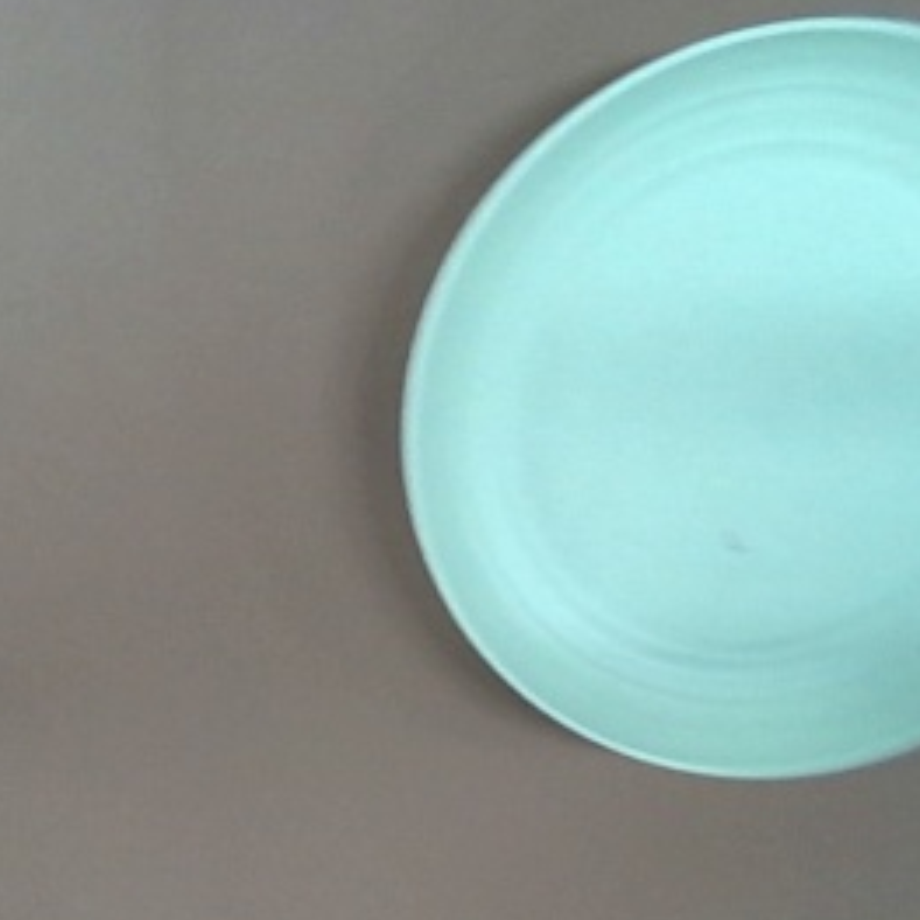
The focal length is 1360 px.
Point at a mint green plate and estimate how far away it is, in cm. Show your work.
Pixel: (806, 351)
Opposite edges: (799, 22), (799, 774)
Apparent size = 774 - 22 = 752 px
Actual size ≈ 22.4 cm
Depth = focal length * actual size / apparent size = 1360 * 22.4 / 752 = 40.5 cm
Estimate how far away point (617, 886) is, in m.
0.487
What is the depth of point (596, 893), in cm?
48.8
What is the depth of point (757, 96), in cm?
38.1
